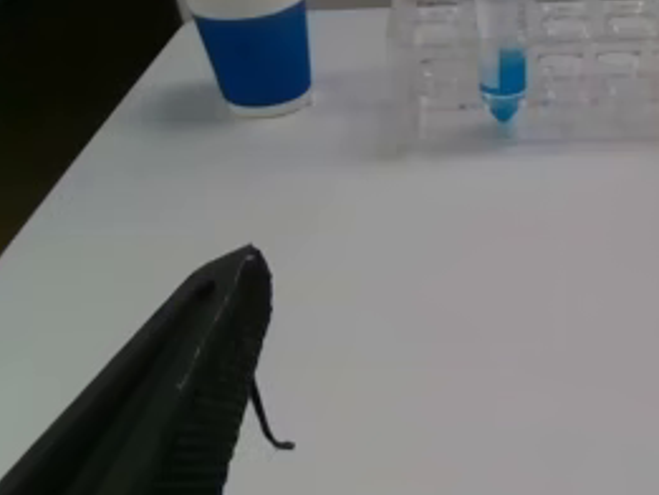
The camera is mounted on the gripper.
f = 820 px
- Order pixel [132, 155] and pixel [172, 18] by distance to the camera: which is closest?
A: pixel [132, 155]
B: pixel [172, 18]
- A
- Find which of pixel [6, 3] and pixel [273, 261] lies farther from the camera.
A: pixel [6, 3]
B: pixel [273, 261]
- A
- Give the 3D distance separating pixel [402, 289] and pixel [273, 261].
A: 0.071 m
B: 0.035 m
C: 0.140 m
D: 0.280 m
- A
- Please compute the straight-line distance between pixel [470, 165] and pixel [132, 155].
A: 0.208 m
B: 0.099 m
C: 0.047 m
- A
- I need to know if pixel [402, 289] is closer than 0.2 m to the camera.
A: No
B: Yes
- A
